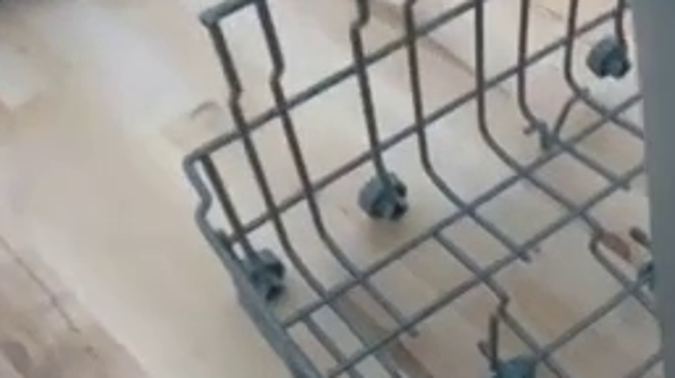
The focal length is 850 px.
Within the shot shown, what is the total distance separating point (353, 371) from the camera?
0.41 metres

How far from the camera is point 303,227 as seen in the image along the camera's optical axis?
18.48 inches

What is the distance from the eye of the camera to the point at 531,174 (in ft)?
1.54

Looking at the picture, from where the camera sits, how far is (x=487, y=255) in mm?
444

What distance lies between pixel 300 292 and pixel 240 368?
0.163ft

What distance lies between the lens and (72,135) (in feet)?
1.74

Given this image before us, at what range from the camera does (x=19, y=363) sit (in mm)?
437

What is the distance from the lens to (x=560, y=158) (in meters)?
0.48

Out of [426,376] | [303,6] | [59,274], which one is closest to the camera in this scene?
[426,376]

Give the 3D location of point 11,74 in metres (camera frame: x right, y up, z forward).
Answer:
(-0.194, 0.068, 0.566)

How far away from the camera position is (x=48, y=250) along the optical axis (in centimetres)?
47.9

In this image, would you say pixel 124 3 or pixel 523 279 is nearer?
pixel 523 279

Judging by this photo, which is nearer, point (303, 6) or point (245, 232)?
point (245, 232)

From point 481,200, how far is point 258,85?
0.16 metres

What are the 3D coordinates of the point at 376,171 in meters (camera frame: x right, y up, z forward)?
(0.022, 0.008, 0.449)

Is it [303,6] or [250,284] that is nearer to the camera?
[250,284]

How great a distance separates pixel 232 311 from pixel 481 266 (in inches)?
5.13

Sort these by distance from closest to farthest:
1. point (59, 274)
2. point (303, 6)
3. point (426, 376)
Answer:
1. point (426, 376)
2. point (59, 274)
3. point (303, 6)

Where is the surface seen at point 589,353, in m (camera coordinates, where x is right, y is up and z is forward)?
(0.125, -0.081, 0.401)

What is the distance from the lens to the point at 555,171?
474 millimetres

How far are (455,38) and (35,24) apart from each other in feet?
0.88

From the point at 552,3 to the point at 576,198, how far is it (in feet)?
0.54

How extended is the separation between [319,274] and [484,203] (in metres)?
0.10
